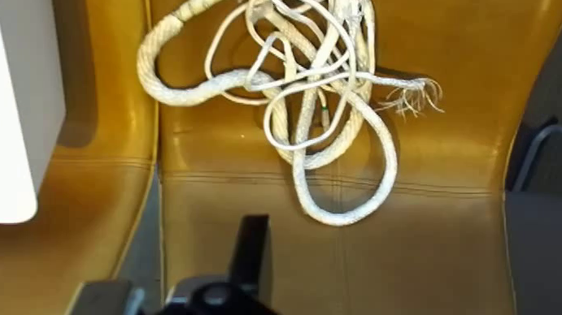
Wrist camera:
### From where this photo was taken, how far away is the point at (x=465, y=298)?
I'd estimate 25.1 inches.

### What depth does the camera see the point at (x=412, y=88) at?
Estimated at 26.0 inches.

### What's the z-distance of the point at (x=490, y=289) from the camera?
Roughly 25.4 inches.

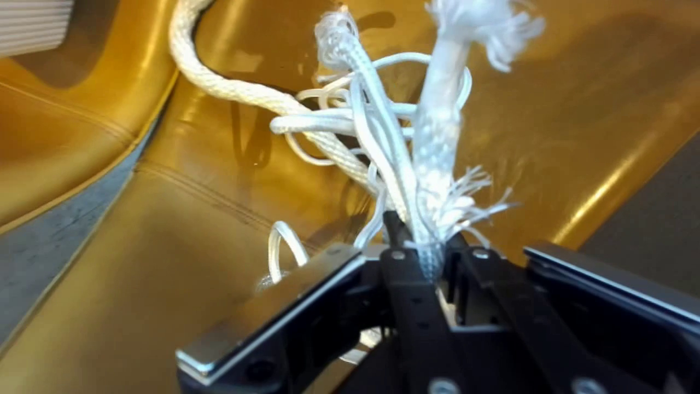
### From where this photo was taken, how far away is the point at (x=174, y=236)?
I'd estimate 13.1 inches.

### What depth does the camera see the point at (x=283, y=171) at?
Estimated at 15.3 inches.

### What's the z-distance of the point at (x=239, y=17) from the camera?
Roughly 13.7 inches.

